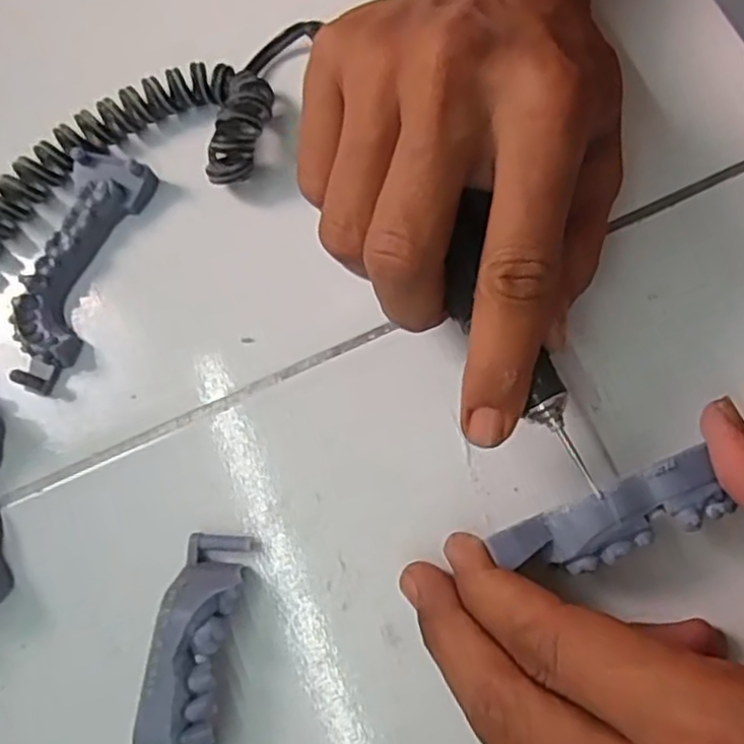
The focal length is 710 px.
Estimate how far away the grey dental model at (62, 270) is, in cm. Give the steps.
Edges: (124, 158), (19, 385)
Real size ≈ 9.0 cm
Apparent size = √((124 − 19)² + (385 − 158)²) = 250 px
Distance from the camera = focal length × real size ÷ apparent size = 710 × 9.0 ÷ 250 = 25.6 cm
